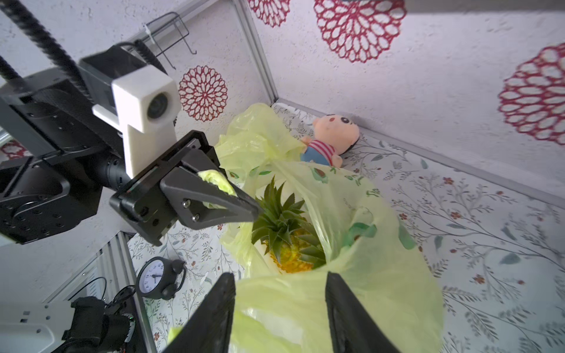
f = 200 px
Q: Side offset from my fingertips to the striped shirt @ 323,149? Roughly is fine.
A: right 4 inches
Q: what's the forward distance to the striped shirt @ 323,149 from the fingertips along the gripper's axis
Roughly is fine.
A: 16 inches
